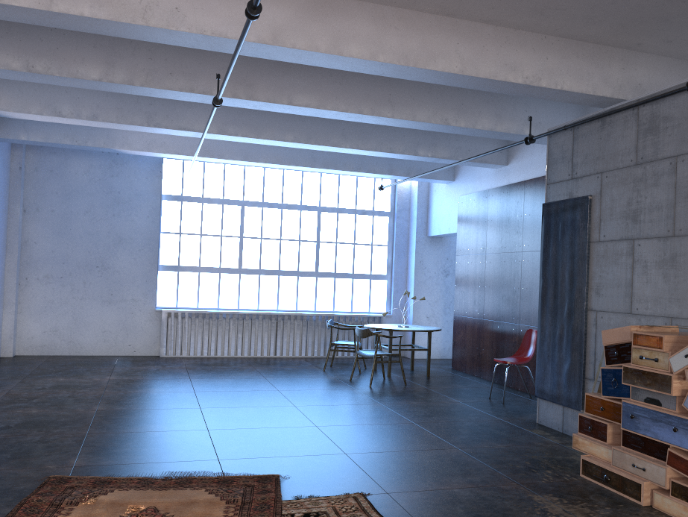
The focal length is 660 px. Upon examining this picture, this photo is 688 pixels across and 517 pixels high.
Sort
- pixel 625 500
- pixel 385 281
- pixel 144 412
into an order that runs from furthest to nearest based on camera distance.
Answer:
pixel 385 281 > pixel 144 412 > pixel 625 500

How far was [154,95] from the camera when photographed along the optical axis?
7.34 metres

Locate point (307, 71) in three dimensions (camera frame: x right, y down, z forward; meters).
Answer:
(-0.41, -2.11, 7.52)

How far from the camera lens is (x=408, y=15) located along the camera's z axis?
5.90m

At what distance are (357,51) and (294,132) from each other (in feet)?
12.5

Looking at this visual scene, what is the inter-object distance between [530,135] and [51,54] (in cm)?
523

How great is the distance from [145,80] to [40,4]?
6.44ft

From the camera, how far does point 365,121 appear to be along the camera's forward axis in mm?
8006

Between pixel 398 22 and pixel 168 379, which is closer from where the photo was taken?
pixel 398 22

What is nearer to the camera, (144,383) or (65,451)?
(65,451)

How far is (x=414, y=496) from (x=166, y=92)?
16.2ft

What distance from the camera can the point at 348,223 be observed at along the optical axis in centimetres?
1354

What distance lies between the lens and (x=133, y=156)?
12.3 metres

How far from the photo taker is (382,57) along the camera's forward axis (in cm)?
583

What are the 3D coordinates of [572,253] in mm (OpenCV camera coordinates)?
(2413, -56, 6878)

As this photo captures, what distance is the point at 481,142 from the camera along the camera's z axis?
10.3m

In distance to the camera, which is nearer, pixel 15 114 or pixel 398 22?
pixel 398 22

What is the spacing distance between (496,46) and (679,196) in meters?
2.14

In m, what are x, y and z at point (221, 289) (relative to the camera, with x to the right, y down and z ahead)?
(-2.34, 0.60, 12.81)

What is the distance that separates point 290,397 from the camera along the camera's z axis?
8529 mm

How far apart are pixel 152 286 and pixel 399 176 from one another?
16.3ft

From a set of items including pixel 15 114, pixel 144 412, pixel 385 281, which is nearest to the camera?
pixel 144 412

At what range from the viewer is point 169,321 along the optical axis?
12.2 metres
